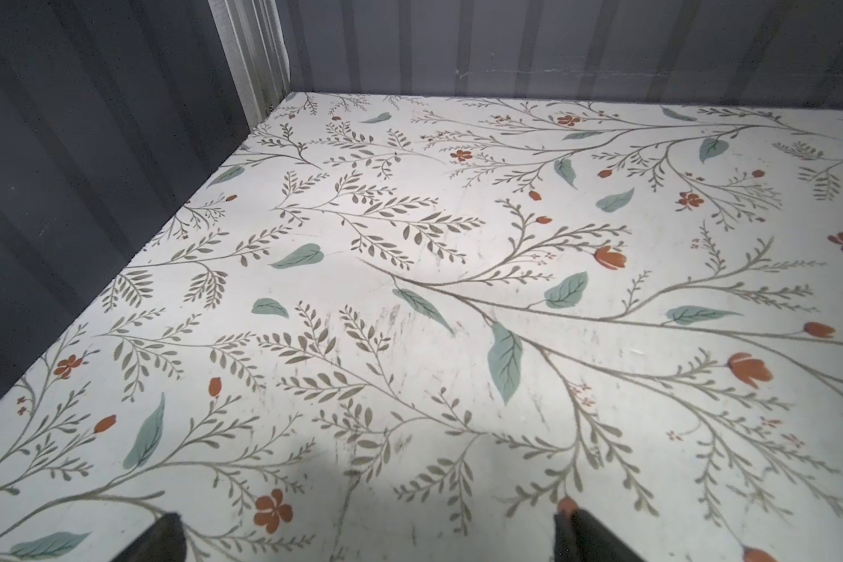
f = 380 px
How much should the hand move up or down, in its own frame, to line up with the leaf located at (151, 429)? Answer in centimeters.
It's 3 centimetres down.
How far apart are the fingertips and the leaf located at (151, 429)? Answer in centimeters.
It's 13 centimetres.
